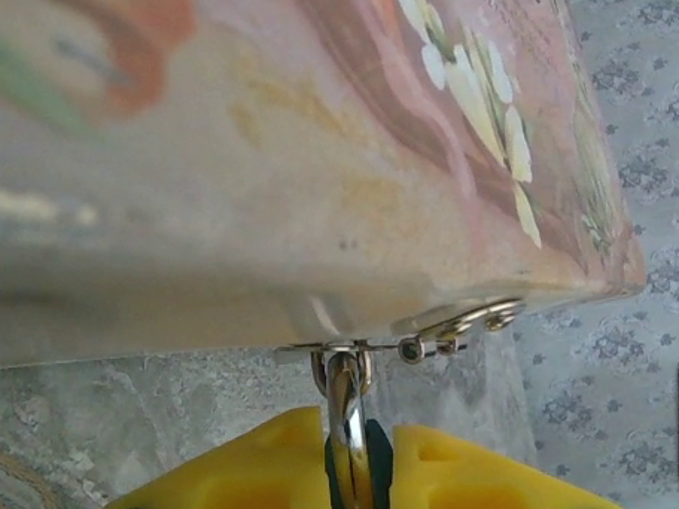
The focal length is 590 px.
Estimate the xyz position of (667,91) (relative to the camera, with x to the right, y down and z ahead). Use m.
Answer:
(0.356, -0.177, 0.611)

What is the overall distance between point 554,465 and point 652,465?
0.095m

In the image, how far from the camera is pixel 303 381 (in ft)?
0.692

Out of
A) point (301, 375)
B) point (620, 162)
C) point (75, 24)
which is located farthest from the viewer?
point (620, 162)

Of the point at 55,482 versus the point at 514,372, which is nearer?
the point at 55,482

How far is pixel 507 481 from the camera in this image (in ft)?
0.228

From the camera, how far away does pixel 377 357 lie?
0.902ft

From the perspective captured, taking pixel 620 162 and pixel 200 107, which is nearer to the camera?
pixel 200 107

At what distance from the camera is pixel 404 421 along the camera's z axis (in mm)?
288

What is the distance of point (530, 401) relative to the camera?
0.639 meters

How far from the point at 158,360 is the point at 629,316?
576mm

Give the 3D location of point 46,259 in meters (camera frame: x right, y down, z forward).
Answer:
(-0.018, 0.000, 0.037)

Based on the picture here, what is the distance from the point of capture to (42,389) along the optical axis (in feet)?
0.395

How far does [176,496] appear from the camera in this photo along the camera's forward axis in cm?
6.7

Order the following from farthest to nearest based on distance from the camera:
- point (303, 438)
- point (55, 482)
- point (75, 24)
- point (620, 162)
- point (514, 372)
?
point (620, 162) > point (514, 372) > point (55, 482) > point (303, 438) > point (75, 24)

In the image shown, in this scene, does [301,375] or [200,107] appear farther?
[301,375]

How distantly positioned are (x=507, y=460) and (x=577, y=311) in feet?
1.983

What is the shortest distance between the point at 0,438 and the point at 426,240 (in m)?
0.095

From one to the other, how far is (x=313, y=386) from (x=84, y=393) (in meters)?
0.101

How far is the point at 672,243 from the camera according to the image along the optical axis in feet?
1.954

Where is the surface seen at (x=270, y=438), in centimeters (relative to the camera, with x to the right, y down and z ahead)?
(-0.9, 2.5, 8.1)

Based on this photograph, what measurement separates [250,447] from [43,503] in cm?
6.3

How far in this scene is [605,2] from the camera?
0.648 meters
